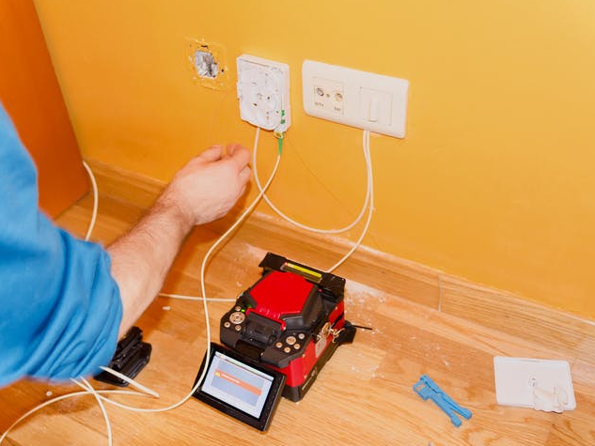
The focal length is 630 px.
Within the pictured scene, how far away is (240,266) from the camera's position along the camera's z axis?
1.11 m

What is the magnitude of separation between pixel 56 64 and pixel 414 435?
0.91 meters

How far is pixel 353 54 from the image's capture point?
86 centimetres

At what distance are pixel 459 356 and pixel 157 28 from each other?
696 mm

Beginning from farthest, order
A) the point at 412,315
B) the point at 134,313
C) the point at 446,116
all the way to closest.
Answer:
the point at 412,315
the point at 446,116
the point at 134,313

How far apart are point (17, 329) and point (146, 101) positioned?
67 centimetres

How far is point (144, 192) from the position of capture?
4.08 ft

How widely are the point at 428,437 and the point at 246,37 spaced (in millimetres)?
619

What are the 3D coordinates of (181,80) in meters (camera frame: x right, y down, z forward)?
(-0.19, -0.24, 1.06)

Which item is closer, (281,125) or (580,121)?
(580,121)

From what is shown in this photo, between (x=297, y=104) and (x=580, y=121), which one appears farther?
(x=297, y=104)

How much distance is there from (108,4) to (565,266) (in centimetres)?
82

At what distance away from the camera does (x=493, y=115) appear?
0.81 metres

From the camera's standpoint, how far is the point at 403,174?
93cm

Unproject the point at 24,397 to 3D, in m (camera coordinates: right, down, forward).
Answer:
(-0.40, 0.25, 0.92)

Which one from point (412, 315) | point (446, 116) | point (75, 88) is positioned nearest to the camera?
point (446, 116)

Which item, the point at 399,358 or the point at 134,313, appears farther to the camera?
the point at 399,358

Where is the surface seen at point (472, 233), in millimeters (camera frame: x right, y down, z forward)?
(255, 15, 925)

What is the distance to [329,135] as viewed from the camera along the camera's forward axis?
3.15 ft

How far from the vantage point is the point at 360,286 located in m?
1.05

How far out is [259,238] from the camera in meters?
1.14

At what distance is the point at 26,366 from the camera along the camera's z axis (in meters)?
0.55

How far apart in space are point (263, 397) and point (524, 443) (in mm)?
343
